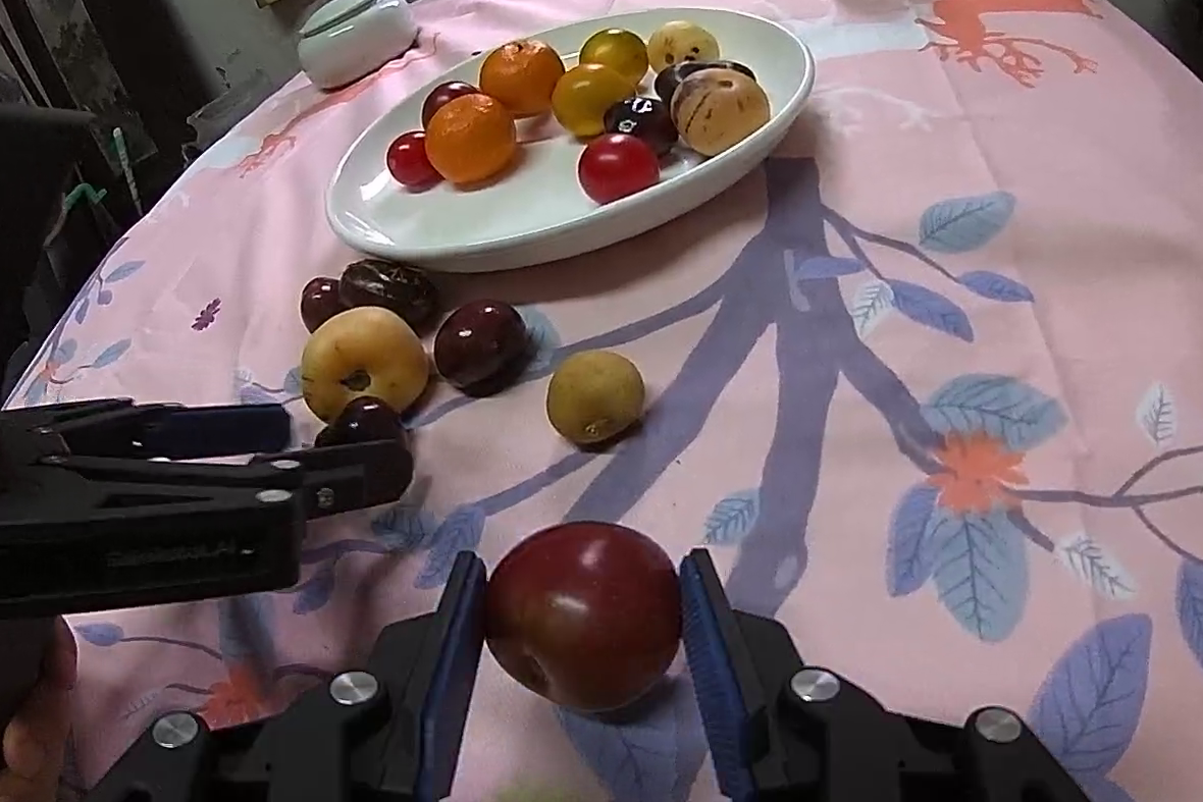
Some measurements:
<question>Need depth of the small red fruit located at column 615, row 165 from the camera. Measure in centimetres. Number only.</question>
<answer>23.6</answer>
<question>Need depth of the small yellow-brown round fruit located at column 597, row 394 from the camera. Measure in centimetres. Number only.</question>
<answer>17.7</answer>
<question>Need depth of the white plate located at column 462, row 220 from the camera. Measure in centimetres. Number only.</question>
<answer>28.8</answer>
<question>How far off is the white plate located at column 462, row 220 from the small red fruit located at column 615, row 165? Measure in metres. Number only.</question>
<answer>0.089</answer>
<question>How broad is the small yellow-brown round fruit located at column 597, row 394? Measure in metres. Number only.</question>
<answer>0.028</answer>
